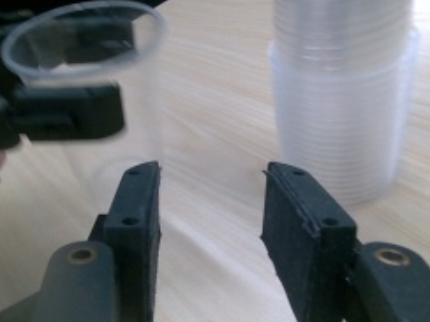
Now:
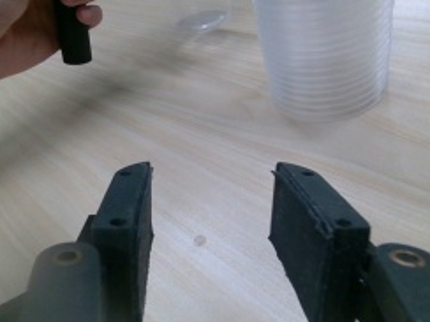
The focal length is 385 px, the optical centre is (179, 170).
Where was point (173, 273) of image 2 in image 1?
out of view
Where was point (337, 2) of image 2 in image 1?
[355, 114]
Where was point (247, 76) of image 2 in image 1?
[261, 146]
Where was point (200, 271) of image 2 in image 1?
out of view
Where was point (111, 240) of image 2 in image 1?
on the gripper
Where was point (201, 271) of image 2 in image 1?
out of view
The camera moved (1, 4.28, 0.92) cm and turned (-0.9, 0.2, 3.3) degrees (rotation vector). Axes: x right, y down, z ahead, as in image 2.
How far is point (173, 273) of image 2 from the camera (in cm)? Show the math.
Same point in image 1: out of view, so can't triangulate
Estimated depth ~ 18.5 cm
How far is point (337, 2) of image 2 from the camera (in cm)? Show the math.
Same point in image 1: (355, 114)
Lens distortion: small
With the camera's turn undone = (355, 114) rotated by (0.9, -0.2, -3.3) degrees = (350, 98)
Shift in y = 98 - 2 = 96 px
Pixels from centre = 98 - 170 = -72 px
Depth = (focal length * move down - pixels from centre * move ahead) / shift = (385 * 4.28 - (-72) * 0.92) / 96 = (1647.8 - (-66.24)) / 96 = 1714.04 / 96 = 17.9 cm
